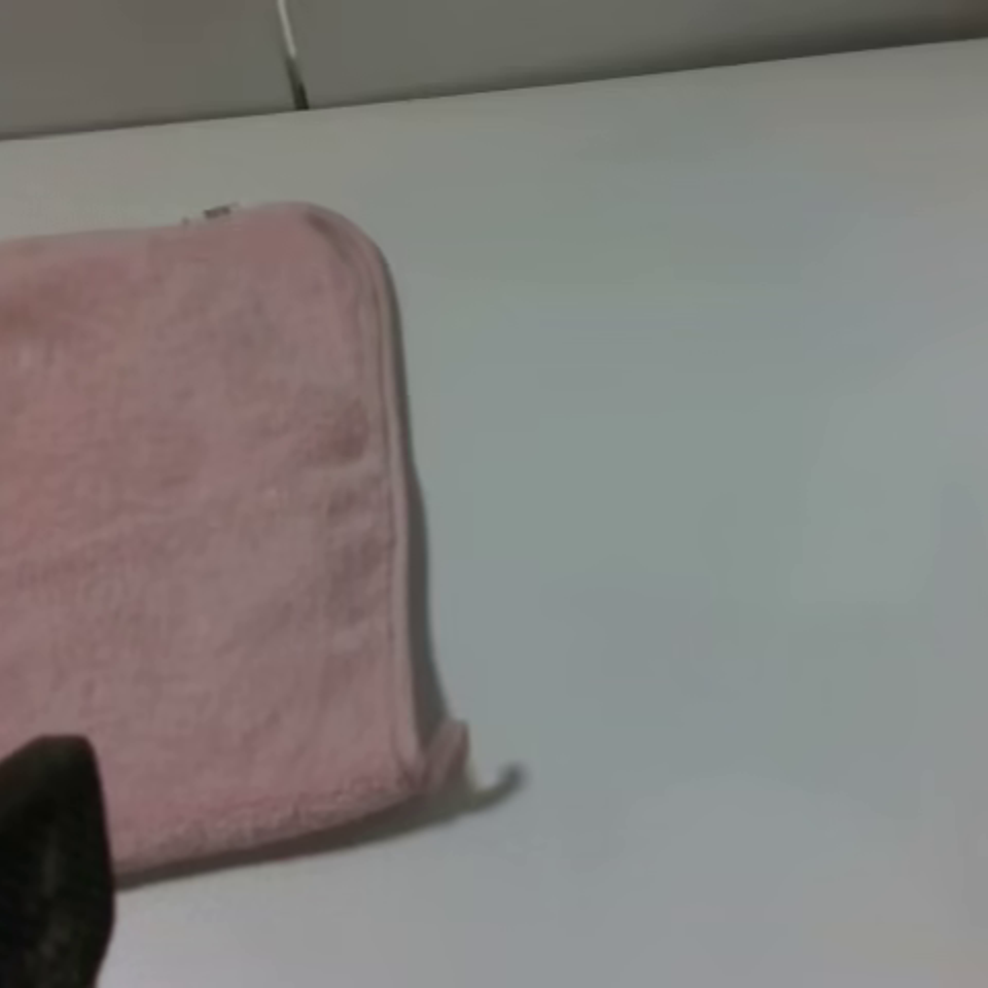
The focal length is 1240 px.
Quick one: is the towel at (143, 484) leftward of the tool tip? Reply YES or NO.
YES
the depth at the towel, in cm? Number only.
46.9
